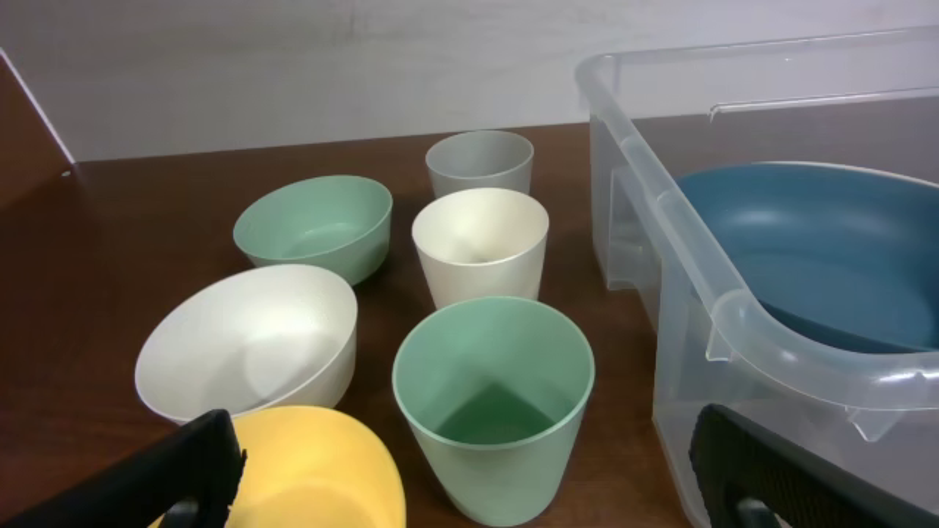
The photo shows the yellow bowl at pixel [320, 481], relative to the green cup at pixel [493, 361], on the left.
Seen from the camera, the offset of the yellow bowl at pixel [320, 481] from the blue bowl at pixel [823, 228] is 31.9 cm left, 13.2 cm down and 9.4 cm back.
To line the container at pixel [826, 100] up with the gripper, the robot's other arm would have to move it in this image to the left.
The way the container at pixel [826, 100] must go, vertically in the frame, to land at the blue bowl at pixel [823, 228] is down.
